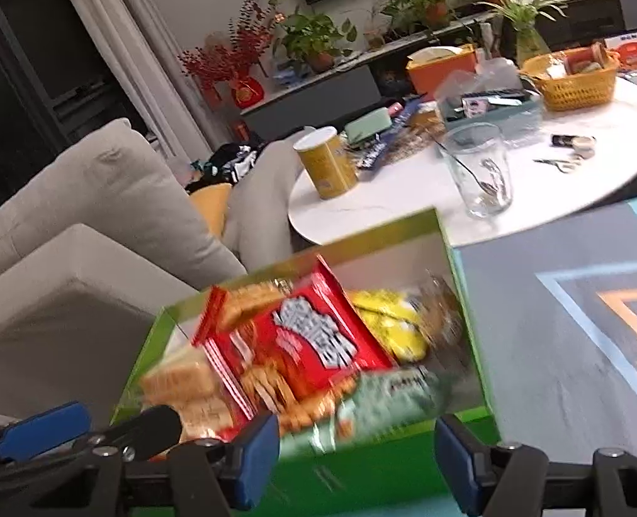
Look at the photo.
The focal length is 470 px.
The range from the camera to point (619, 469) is 0.07 m.
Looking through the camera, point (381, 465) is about 0.22 m away.
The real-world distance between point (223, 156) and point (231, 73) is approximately 0.83 m.
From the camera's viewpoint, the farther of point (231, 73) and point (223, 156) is point (231, 73).
